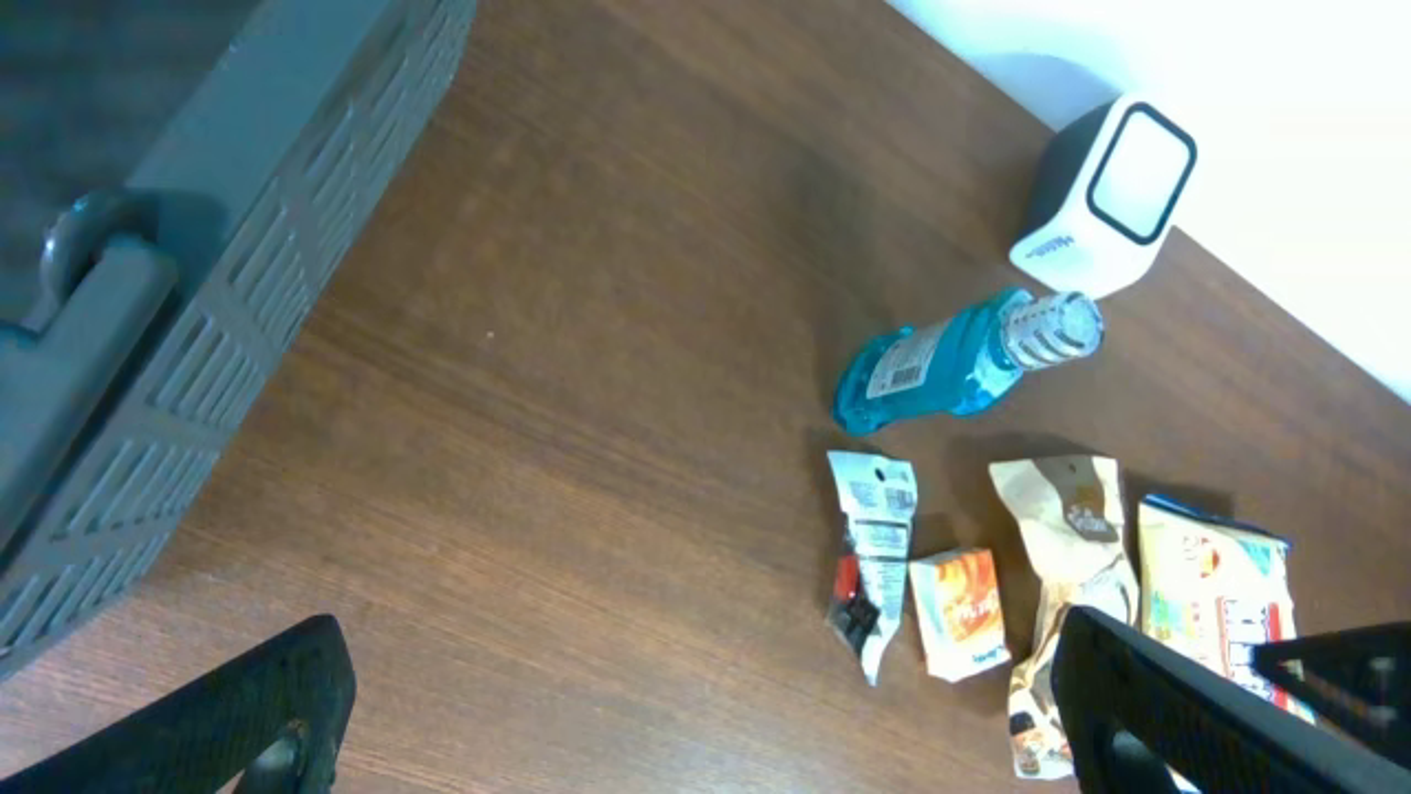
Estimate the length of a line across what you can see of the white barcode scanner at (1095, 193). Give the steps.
Physical span: about 10.0 cm
Opposite edges: (1038, 170), (1169, 223)
Apparent span = sqrt((1169 - 1038)^2 + (223 - 170)^2) = 141 px
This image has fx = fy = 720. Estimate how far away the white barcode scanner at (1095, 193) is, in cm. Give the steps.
Depth = focal length * physical span / apparent span = 720 * 10.0 / 141 = 51.1 cm
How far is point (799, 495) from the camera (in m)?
0.453
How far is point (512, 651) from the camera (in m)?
0.377
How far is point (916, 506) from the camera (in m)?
0.484
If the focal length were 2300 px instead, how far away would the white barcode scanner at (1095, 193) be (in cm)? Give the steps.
Depth = focal length * physical span / apparent span = 2300 * 10.0 / 141 = 163.1 cm
